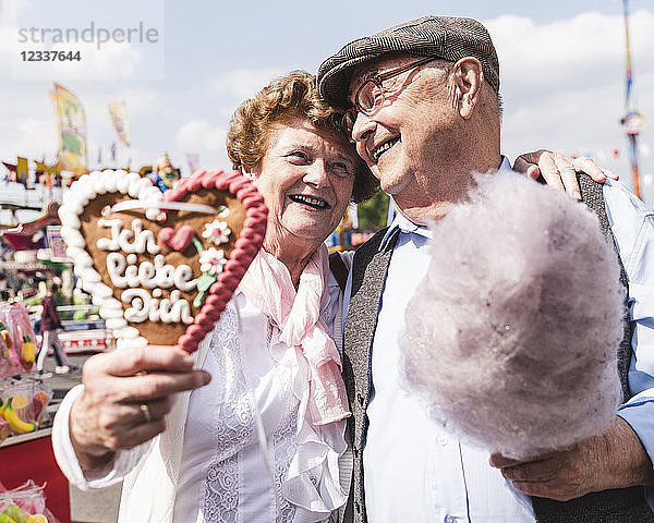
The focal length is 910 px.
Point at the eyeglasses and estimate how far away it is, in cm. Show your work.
Pixel: (375, 93)
Opposite edges: (343, 121), (433, 57)
Size in pixels = √((433 − 343)² + (121 − 57)²) = 110 px
True size ≈ 15.4 cm
Distance = focal length × true size ÷ size in pixels = 910 × 15.4 ÷ 110 = 127.4 cm
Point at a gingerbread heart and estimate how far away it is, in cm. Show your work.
Pixel: (161, 251)
Opposite edges: (70, 255), (262, 242)
Size in pixels = √((262 − 70)² + (255 − 242)²) = 192 px
True size ≈ 20.4 cm
Distance = focal length × true size ÷ size in pixels = 910 × 20.4 ÷ 192 = 96.7 cm
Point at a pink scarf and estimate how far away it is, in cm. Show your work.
Pixel: (301, 326)
Opposite edges: (262, 250), (340, 417)
Size in pixels = √((340 − 262)² + (417 − 250)²) = 184 px
True size ≈ 26.2 cm
Distance = focal length × true size ÷ size in pixels = 910 × 26.2 ÷ 184 = 129.6 cm
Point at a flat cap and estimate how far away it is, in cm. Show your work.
Pixel: (411, 43)
Opposite edges: (319, 69), (489, 36)
Size in pixels = √((489 − 319)² + (69 − 36)²) = 173 px
True size ≈ 23.9 cm
Distance = focal length × true size ÷ size in pixels = 910 × 23.9 ÷ 173 = 125.7 cm
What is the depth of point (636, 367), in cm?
108.2
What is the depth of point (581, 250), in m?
0.818
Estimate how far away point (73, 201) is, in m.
0.967
